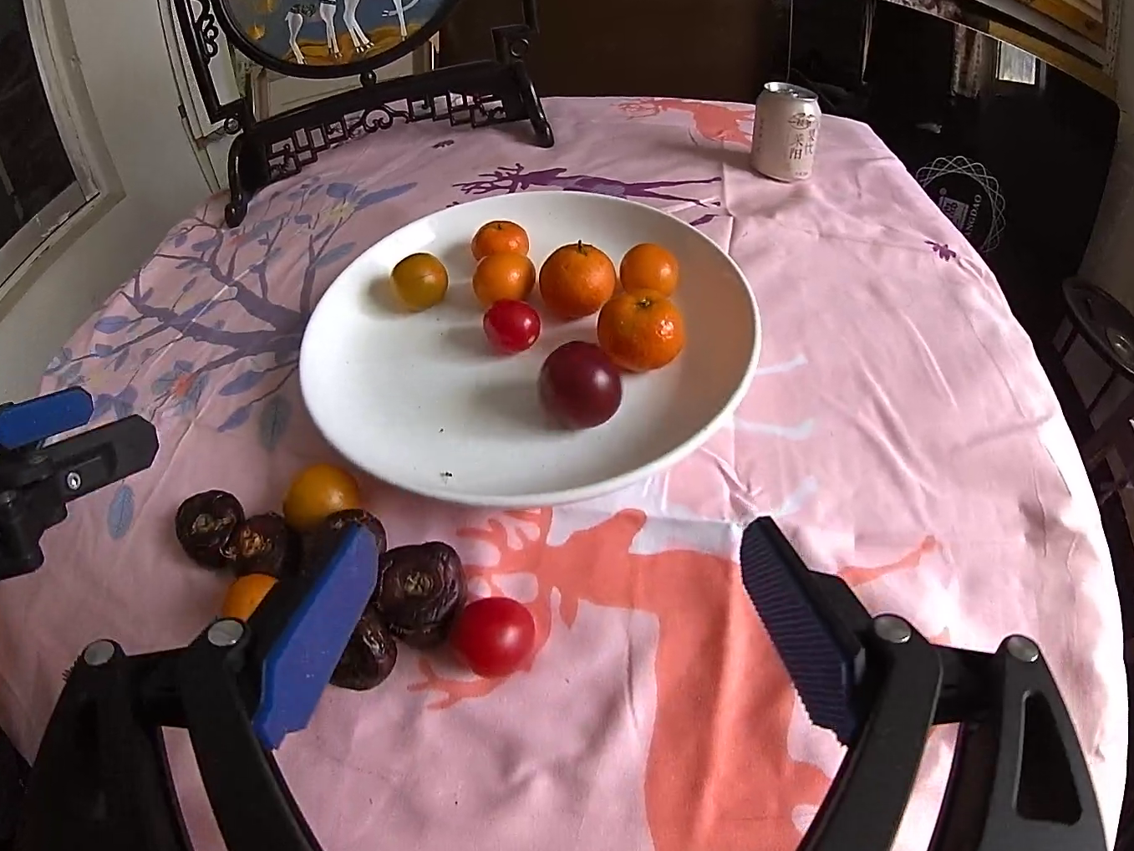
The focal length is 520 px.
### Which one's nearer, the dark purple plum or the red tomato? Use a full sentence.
Looking at the dark purple plum and the red tomato, what sits nearer the lens is the red tomato.

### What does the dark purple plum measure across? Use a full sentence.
A gripper closing on the dark purple plum needs an opening of about 37 mm.

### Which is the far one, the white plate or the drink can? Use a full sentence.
Of the white plate and the drink can, the camera is farther from the drink can.

